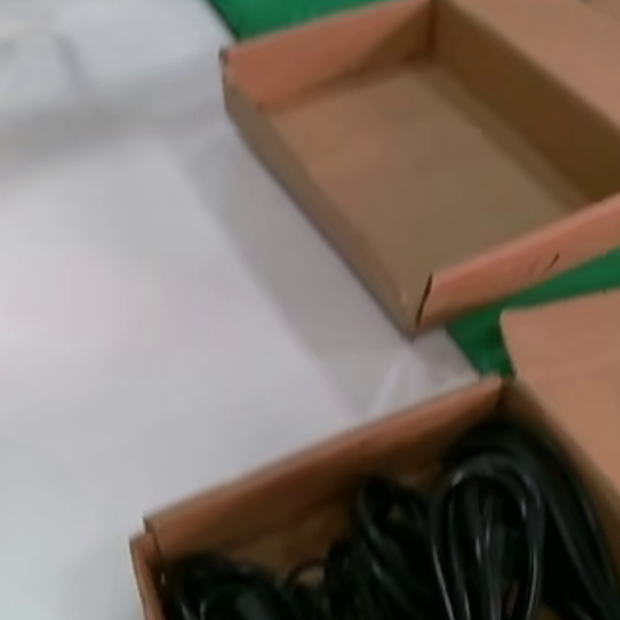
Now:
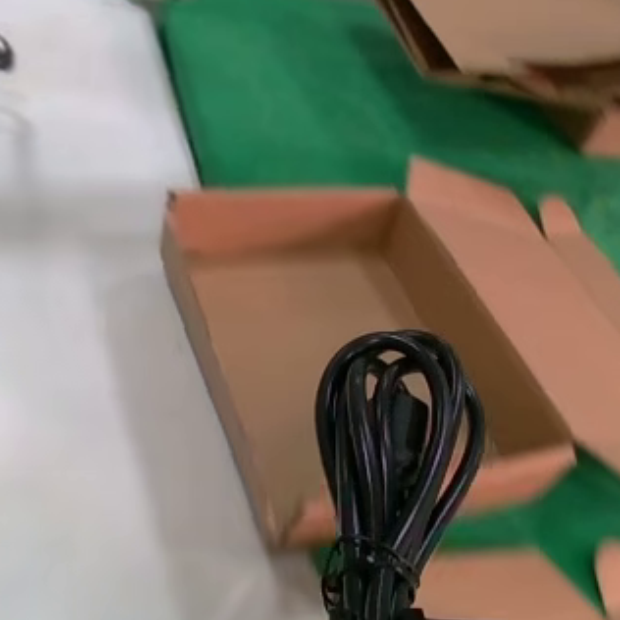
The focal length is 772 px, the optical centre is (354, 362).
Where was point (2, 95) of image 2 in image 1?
[35, 19]
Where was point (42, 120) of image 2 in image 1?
[78, 30]
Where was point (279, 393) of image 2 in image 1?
[375, 205]
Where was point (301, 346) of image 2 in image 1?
[382, 160]
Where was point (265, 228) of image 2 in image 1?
[317, 62]
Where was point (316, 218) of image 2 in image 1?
[362, 39]
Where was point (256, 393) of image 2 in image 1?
[353, 210]
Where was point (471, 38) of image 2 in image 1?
out of view
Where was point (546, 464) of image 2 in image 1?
out of view
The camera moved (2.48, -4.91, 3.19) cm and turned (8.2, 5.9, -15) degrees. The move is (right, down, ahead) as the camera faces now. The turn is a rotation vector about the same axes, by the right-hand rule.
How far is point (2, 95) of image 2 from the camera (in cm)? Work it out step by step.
Match in image 1: (35, 19)
Lens distortion: small
With the camera's turn undone = (35, 19) rotated by (-8.2, -5.9, 15) degrees = (47, 54)
Disparity in x = 47 - 2 = 45 px
Pixels from centre = 47 - 354 = -307 px
Depth = (focal length × move right - pixels from centre × move ahead) / disparity = (772 × 2.48 - (-307) × 3.19) / 45 = (1914.56 - (-979.33)) / 45 = 2893.89 / 45 = 64.3 cm
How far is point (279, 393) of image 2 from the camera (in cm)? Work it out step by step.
Match in image 1: (375, 205)
Lens distortion: small
With the camera's turn undone = (375, 205) rotated by (-8.2, -5.9, 15) degrees = (322, 317)
Disparity in y = 317 - 393 = -76 px
Pixels from centre = 317 - 362 = -45 px
Depth = (focal length × move down - pixels from centre × move ahead) / disparity = (772 × (-4.91) - (-45) × 3.19) / (-76) = (-3790.52 - (-143.55)) / (-76) = -3646.97 / (-76) = 48.0 cm
